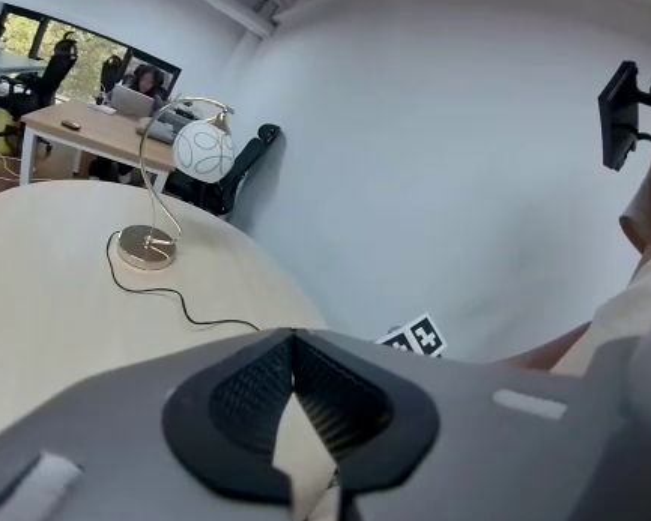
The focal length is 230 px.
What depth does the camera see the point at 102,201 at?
About 44 cm
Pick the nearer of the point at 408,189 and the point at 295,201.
The point at 408,189
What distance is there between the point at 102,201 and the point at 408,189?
About 109 cm
